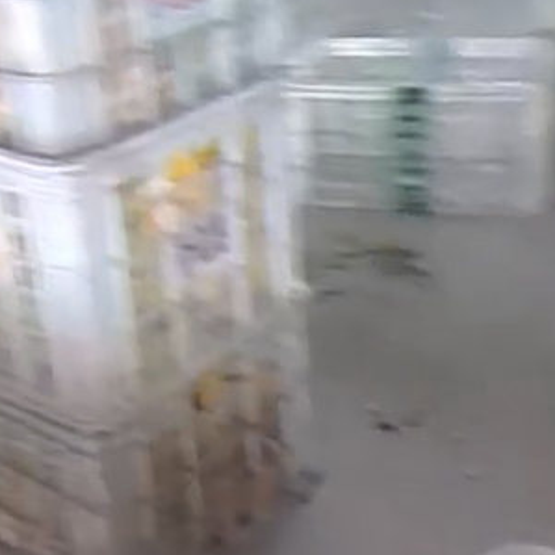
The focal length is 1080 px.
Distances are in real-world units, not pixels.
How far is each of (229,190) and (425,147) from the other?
37.65 inches

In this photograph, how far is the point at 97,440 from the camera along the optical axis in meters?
1.066

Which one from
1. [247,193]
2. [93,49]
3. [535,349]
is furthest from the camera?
[535,349]

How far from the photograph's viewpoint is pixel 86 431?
106.8 cm

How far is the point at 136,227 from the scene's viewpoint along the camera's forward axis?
3.376 feet

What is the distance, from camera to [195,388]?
1.129 metres

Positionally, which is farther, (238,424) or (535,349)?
(535,349)

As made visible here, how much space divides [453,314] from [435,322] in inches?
1.54

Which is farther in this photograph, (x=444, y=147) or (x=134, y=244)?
(x=444, y=147)

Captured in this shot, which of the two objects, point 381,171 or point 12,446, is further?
point 381,171

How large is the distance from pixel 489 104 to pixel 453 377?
487mm

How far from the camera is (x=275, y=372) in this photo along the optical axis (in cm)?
128.1

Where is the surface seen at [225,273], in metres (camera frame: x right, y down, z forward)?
(-0.055, -0.004, 1.152)

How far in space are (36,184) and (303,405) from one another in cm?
49.7

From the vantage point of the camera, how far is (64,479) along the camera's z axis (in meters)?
1.094

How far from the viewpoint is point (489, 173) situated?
6.505ft

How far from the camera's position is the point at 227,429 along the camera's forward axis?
3.883ft

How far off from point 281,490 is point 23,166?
531 mm

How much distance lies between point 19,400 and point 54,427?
0.054 meters

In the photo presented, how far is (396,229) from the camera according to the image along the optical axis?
1.974 meters

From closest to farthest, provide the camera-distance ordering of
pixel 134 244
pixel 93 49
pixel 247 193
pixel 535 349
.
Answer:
pixel 93 49 < pixel 134 244 < pixel 247 193 < pixel 535 349

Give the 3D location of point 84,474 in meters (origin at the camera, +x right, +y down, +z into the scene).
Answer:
(-0.193, 0.197, 1.078)

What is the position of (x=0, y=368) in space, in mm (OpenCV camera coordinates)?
(-287, 94, 1115)
